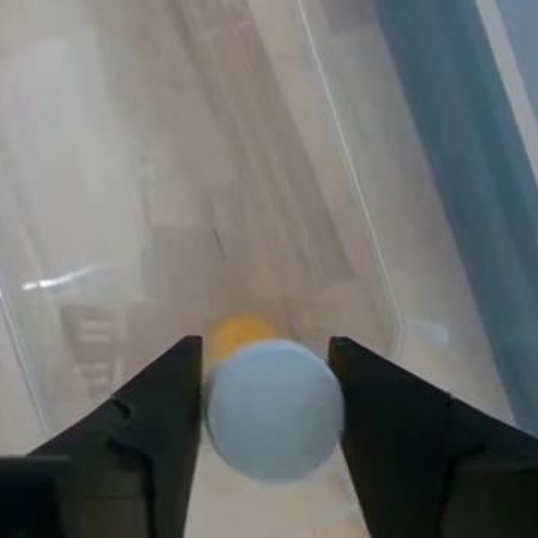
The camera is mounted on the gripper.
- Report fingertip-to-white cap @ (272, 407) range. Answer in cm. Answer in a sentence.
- I'd put it at 2.5 cm.
